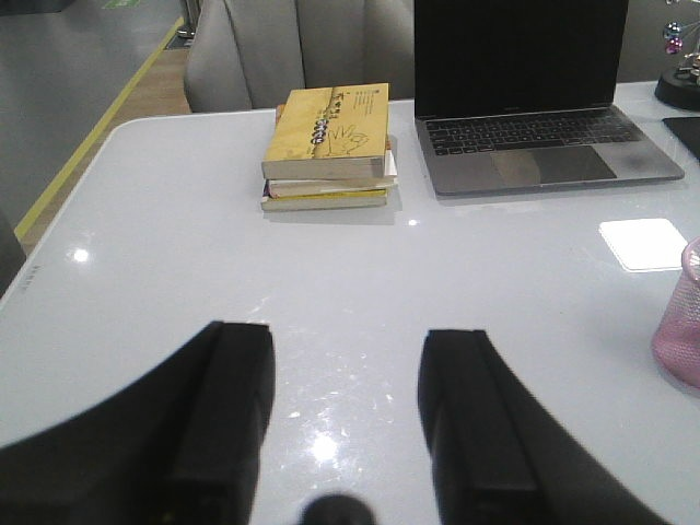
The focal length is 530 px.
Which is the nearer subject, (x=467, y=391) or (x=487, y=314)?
(x=467, y=391)

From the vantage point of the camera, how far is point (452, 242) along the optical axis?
1.930 feet

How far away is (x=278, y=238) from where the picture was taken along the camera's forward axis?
61.1cm

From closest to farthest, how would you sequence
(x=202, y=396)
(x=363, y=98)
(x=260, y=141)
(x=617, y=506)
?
1. (x=617, y=506)
2. (x=202, y=396)
3. (x=363, y=98)
4. (x=260, y=141)

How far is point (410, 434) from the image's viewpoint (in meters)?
0.409

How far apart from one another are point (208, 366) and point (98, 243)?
587 millimetres

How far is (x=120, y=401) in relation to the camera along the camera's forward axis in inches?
3.16

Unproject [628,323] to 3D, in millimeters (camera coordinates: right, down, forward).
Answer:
(249, 76, 485)

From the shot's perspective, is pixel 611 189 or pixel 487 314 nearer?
pixel 487 314

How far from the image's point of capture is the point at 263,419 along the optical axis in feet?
0.325

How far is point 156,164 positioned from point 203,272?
264 millimetres

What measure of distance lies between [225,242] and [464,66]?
1.415ft

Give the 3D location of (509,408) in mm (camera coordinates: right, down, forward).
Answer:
(25, 27, 86)

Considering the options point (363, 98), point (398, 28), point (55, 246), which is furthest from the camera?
point (398, 28)

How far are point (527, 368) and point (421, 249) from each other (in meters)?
0.176

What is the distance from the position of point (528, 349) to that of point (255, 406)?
0.418 meters

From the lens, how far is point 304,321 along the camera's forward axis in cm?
50.8

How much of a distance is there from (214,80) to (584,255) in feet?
2.483

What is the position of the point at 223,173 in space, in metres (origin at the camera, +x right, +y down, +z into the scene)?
(-0.174, -0.088, 0.734)

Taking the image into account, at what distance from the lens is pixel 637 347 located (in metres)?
0.464

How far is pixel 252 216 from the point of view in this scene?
2.129 feet

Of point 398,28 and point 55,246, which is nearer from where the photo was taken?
point 55,246

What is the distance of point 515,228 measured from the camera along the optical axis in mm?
603
